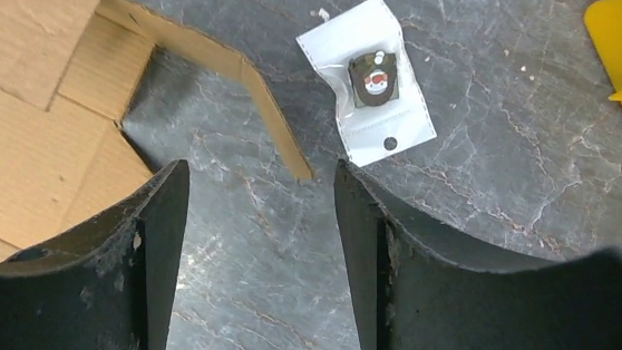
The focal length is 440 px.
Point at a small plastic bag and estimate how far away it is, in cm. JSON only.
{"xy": [353, 50], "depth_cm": 23.2}
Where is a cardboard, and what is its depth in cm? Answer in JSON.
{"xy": [31, 55], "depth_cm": 15.1}
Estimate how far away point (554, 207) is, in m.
0.25
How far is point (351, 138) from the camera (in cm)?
24.4
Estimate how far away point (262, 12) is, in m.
0.24
